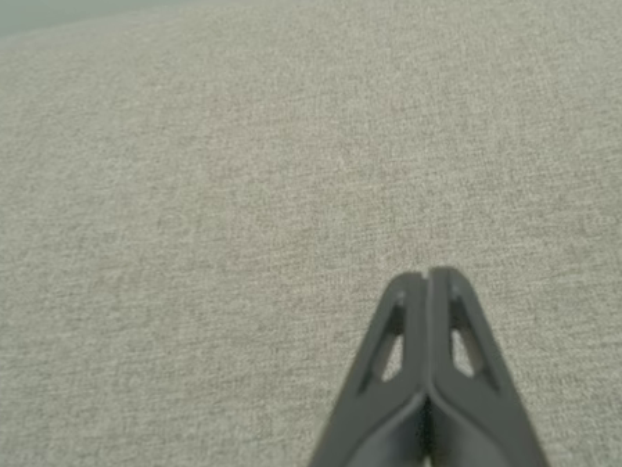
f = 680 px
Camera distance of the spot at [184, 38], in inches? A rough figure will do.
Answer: 14 inches
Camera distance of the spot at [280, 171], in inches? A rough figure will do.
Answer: 10 inches
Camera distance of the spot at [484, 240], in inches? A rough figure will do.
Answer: 8 inches
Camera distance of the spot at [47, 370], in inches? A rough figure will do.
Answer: 8 inches
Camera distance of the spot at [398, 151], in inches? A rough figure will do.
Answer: 9 inches
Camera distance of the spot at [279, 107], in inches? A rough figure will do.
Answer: 11 inches
